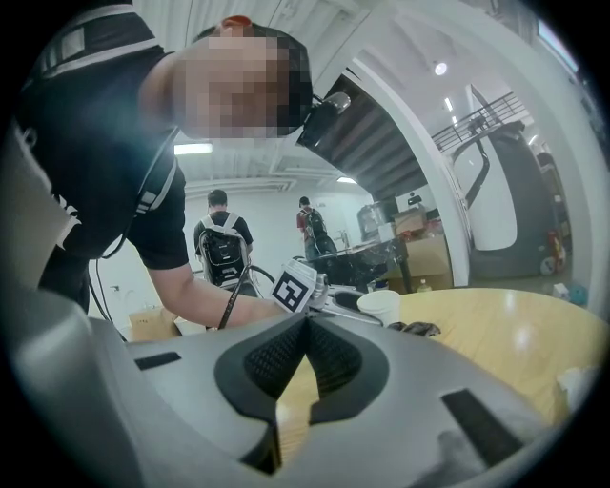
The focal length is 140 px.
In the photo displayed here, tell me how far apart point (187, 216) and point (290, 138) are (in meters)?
2.327

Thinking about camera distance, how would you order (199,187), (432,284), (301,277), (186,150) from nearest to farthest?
(301,277), (432,284), (186,150), (199,187)

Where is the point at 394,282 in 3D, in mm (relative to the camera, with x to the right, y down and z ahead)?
(744, 317, 1058)

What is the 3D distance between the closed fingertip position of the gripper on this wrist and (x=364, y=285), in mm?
556

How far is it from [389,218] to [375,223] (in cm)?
21.5

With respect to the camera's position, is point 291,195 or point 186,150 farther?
point 291,195

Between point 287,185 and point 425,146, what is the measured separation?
286.1cm

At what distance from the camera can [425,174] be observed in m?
0.748

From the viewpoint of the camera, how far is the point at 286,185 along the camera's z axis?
3.184 m

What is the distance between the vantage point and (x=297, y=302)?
0.225 meters

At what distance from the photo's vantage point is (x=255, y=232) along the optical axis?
2.881 metres

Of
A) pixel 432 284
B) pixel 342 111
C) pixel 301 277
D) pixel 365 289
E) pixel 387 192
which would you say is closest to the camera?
pixel 301 277

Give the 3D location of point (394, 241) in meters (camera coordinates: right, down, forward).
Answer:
(0.503, -0.014, 0.729)

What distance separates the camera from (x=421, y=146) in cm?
70.4

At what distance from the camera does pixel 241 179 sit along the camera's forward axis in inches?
100.24

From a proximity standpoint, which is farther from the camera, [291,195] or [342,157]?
[291,195]

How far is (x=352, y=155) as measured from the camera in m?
2.133

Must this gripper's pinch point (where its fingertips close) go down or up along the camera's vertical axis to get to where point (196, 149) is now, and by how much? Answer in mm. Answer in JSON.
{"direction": "up", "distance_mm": 1259}

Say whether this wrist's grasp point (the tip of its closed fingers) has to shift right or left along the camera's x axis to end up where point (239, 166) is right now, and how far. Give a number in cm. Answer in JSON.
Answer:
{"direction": "left", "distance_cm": 123.1}

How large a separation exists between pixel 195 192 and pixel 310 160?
92.24 inches

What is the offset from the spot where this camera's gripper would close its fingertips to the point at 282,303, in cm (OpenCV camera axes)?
(-2.9, 4.9, 12.9)

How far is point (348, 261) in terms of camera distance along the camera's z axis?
0.603 metres

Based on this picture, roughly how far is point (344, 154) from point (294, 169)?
1027mm

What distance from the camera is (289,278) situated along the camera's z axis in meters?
0.234

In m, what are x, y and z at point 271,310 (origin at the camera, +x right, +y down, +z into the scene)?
(-0.061, 0.124, 0.254)

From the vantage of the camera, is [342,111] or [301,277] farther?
[342,111]

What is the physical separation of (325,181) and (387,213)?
226.0 centimetres
